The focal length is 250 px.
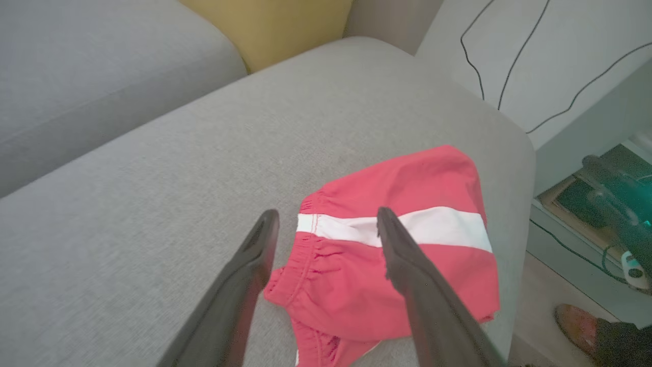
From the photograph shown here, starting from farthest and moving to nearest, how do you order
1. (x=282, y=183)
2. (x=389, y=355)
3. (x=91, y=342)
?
(x=282, y=183)
(x=389, y=355)
(x=91, y=342)

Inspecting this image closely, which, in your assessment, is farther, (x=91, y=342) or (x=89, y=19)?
(x=89, y=19)

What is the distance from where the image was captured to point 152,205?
0.781 ft

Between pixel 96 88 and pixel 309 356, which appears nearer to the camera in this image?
pixel 309 356

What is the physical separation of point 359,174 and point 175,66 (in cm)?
38.0

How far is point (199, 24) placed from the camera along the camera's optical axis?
51.3 centimetres

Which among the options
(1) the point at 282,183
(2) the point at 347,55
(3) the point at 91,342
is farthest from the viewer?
(2) the point at 347,55

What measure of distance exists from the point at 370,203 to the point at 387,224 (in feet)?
0.469

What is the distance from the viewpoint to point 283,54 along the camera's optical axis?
0.564 m

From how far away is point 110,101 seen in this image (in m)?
0.355

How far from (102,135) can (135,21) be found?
0.246 metres

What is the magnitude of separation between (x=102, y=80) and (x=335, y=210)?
404 millimetres

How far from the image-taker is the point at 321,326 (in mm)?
182

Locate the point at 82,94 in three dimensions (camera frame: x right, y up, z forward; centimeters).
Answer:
(-34.3, 11.6, 34.0)

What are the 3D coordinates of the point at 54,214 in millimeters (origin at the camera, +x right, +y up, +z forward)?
(-245, -36, 216)

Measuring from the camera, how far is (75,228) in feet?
0.695

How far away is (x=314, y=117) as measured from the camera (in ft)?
1.217

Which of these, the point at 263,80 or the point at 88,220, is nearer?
the point at 88,220

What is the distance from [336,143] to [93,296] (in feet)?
0.944

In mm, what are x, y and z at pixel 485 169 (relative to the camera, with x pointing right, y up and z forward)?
(261, 9, 398)

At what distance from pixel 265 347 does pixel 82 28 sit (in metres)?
0.566

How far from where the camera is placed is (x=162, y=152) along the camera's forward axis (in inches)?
10.95

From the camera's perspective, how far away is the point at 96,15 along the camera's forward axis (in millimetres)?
428
